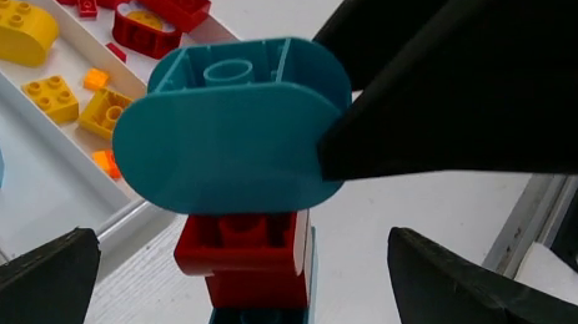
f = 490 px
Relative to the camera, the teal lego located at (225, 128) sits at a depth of 12 cm.
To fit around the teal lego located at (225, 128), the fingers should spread 5 cm.
